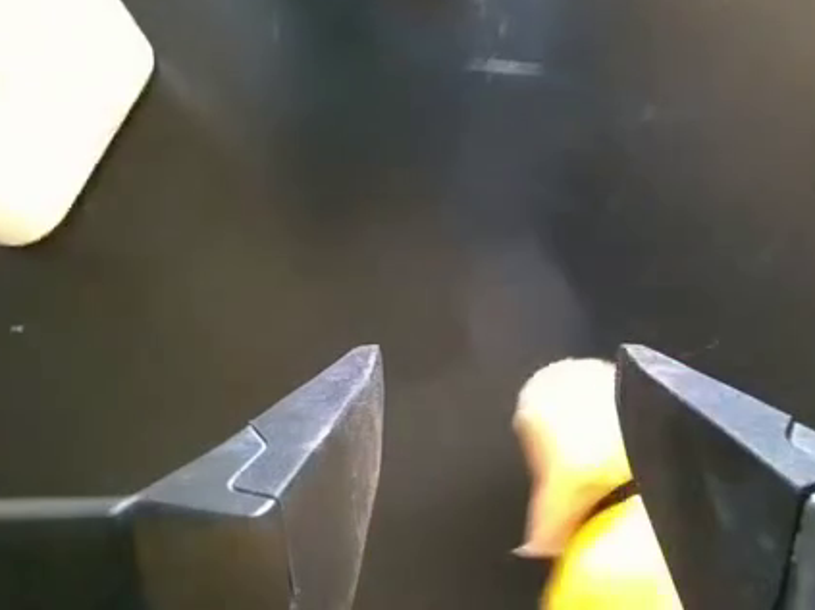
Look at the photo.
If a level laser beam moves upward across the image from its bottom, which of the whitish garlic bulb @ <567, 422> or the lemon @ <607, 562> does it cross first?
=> the lemon
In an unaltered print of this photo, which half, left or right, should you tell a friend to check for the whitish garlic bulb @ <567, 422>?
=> right
